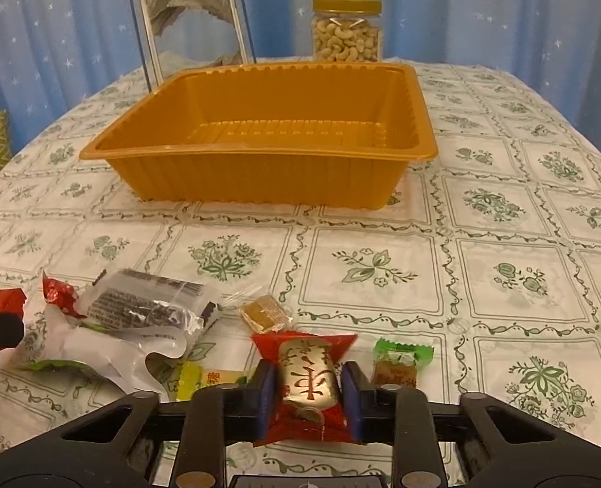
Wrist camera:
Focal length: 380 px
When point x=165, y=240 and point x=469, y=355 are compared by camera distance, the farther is point x=165, y=240.
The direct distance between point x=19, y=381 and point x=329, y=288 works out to 204 millimeters.
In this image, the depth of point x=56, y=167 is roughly 408 millimeters.
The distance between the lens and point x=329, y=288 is 227 millimeters.
